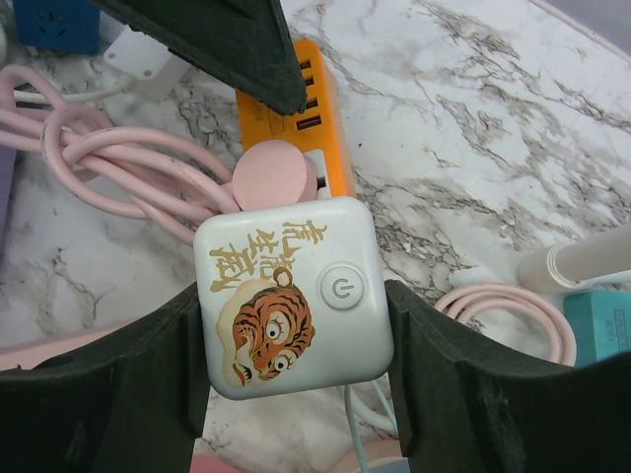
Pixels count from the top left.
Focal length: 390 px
The 3D distance between the spot at (66, 111) and the spot at (38, 46) comes to 23.9 centimetres.
When the spot at (407, 421) and the spot at (227, 90) are compared by distance to the camera, the closer is the spot at (407, 421).
The depth of the spot at (292, 454) is 27.0 centimetres.
With the spot at (420, 384) set to zero depth, the spot at (38, 46) sits at 23.2 centimetres.
The camera sees the spot at (473, 147) at a depth of 34.9 centimetres.
From the viewpoint of this photo, the spot at (66, 111) is 16.5 centimetres away.
